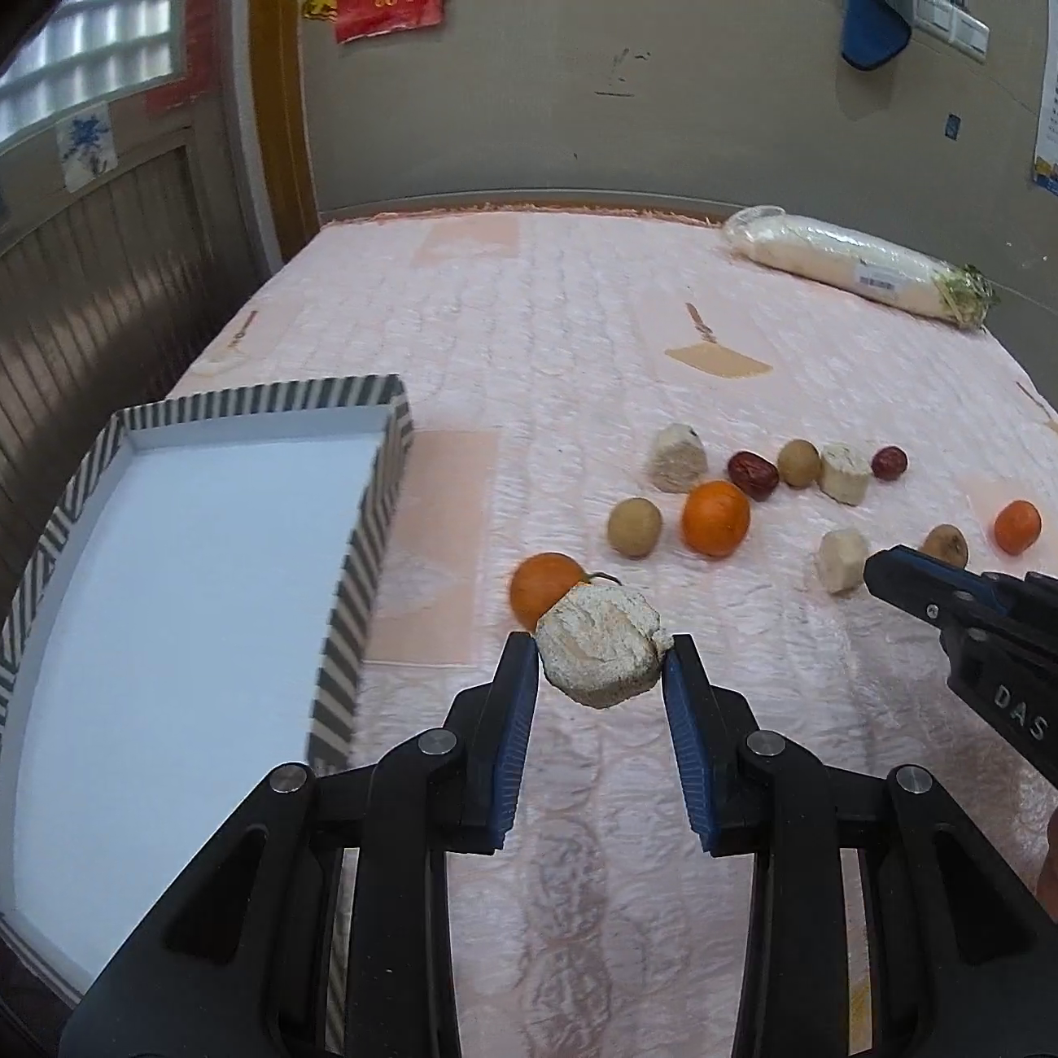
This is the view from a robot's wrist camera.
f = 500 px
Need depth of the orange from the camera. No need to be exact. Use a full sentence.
The orange is at a depth of 7 inches.

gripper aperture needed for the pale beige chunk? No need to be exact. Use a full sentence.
The pale beige chunk measures 1 inch across.

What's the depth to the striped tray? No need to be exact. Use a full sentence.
In this image, the depth of the striped tray is roughly 6 inches.

